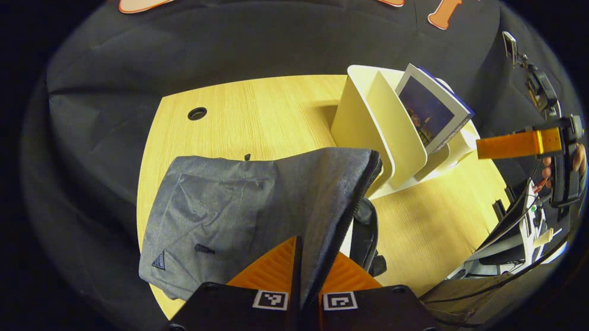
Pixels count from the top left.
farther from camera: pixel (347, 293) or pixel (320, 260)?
pixel (320, 260)

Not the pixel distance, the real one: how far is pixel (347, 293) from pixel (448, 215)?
50.2cm

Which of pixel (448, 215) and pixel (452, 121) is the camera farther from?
pixel (448, 215)

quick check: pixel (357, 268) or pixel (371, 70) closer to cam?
pixel (357, 268)

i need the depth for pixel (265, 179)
34.4cm

